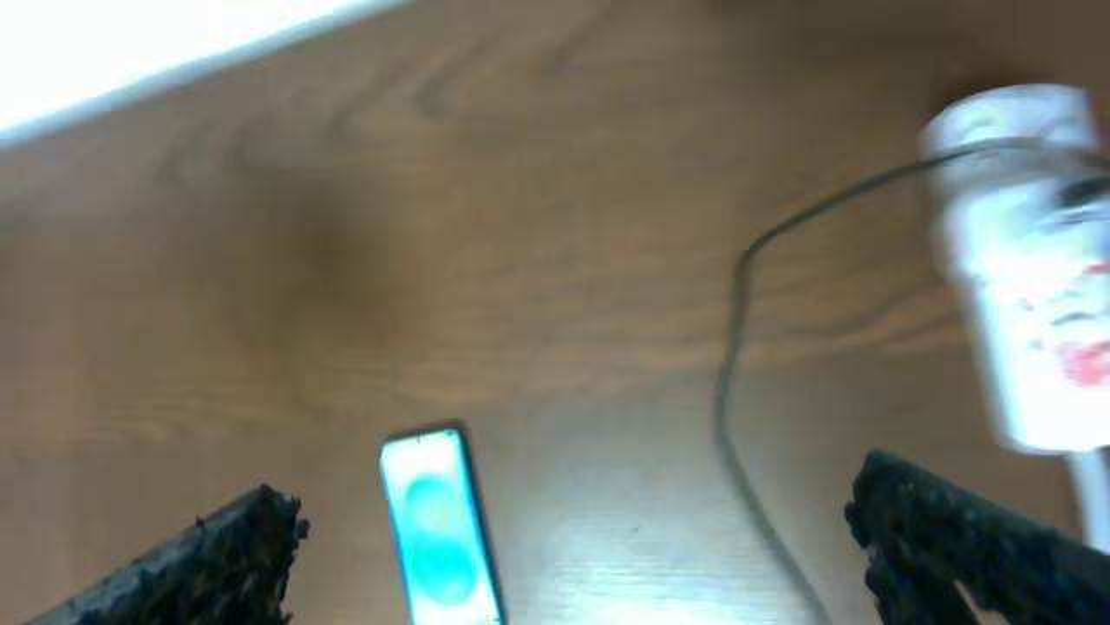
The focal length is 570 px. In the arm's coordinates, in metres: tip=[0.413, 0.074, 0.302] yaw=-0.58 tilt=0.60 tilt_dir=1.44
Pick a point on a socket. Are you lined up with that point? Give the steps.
Socket: at (1025, 297)
Spot straight below the gripper: (679, 405)
Offset right in the picture ≈ 0.196 m
Offset up in the picture ≈ 0.066 m
Picture right, in the arm's axes = (cos(yaw), sin(yaw)) = (cos(-0.58), sin(-0.58)) = (0.836, -0.548)
Picture up, in the arm's axes = (-sin(yaw), cos(yaw)) = (0.548, 0.836)
Move = offset right × picture right + offset up × picture up = 0.196 × (0.836, -0.548) + 0.066 × (0.548, 0.836) = (0.200, -0.052) m
Target = tip + move = (0.413, 0.074) + (0.200, -0.052) = (0.613, 0.022) m
Distance to move = √(0.200² + (-0.052)²) = 0.207 m
Lined up (within 0.02 m)? 0.207 ≥ 0.02, so no
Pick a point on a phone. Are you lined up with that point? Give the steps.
Phone: at (430, 519)
Spot straight below the gripper: (679, 405)
Offset right in the picture ≈ -0.191 m
Offset up in the picture ≈ -0.092 m
Picture right, in the arm's axes = (cos(yaw), sin(yaw)) = (cos(-0.58), sin(-0.58)) = (0.836, -0.548)
Picture up, in the arm's axes = (-sin(yaw), cos(yaw)) = (0.548, 0.836)
Move = offset right × picture right + offset up × picture up = -0.191 × (0.836, -0.548) + (-0.092) × (0.548, 0.836) = (-0.210, 0.028) m
Target = tip + move = (0.413, 0.074) + (-0.210, 0.028) = (0.203, 0.102) m
Distance to move = √((-0.210)² + 0.028²) = 0.212 m
Lined up (within 0.02 m)? 0.212 ≥ 0.02, so no
